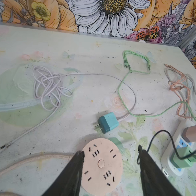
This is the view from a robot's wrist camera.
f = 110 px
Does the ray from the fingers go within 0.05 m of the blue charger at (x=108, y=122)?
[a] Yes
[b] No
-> b
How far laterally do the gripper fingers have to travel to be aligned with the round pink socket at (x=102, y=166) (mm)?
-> 19 mm left.
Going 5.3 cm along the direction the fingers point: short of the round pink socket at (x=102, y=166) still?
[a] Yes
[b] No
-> a
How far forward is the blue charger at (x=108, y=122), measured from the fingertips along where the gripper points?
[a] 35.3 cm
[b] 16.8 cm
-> b
